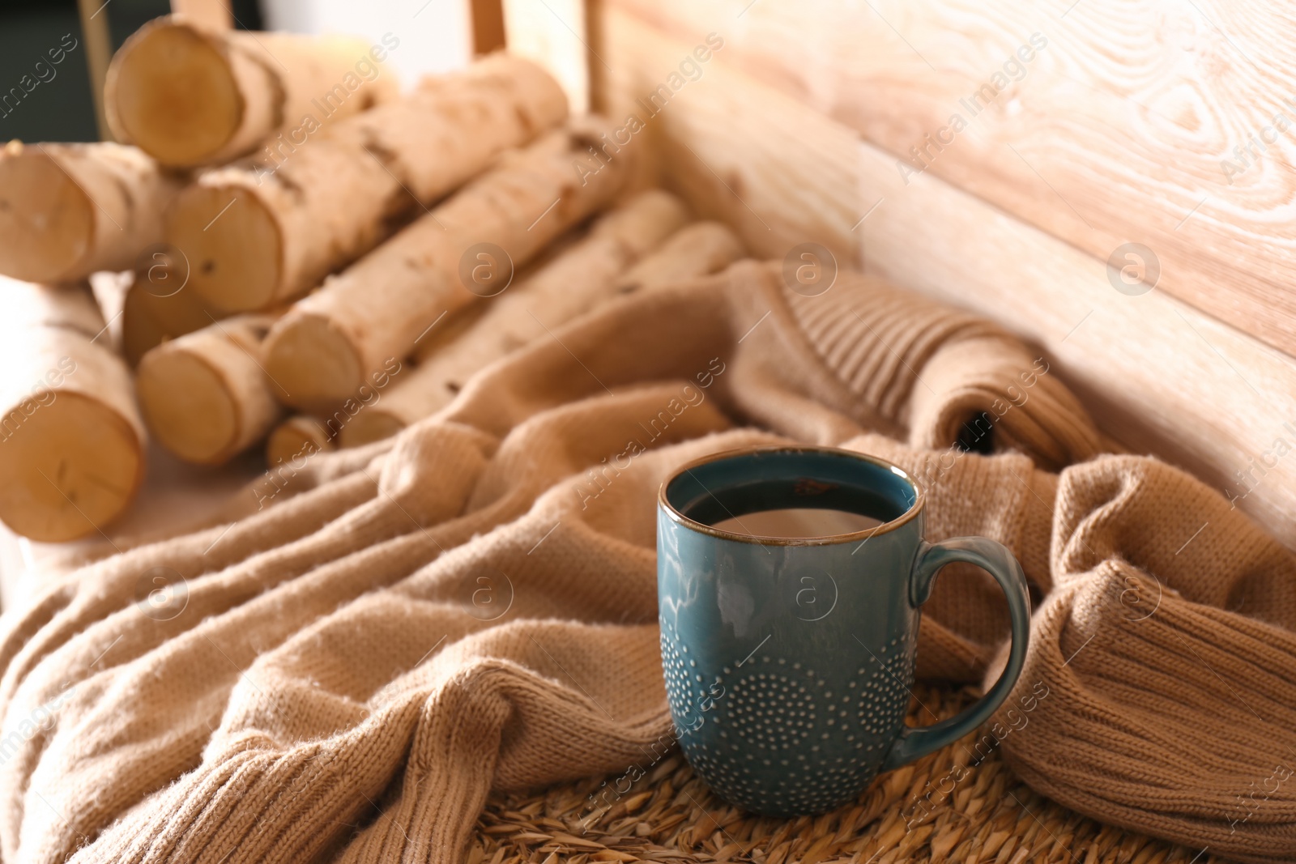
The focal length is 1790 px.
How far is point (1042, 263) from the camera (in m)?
0.757
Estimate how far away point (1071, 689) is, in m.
0.597
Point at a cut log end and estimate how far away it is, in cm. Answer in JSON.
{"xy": [175, 95], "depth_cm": 98.2}
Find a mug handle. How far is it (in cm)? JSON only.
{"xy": [1016, 654], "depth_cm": 56.6}
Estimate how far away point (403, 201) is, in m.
1.036
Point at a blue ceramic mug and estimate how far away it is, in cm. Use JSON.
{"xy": [805, 623], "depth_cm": 55.2}
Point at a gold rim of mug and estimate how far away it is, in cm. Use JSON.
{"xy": [790, 540], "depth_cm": 54.7}
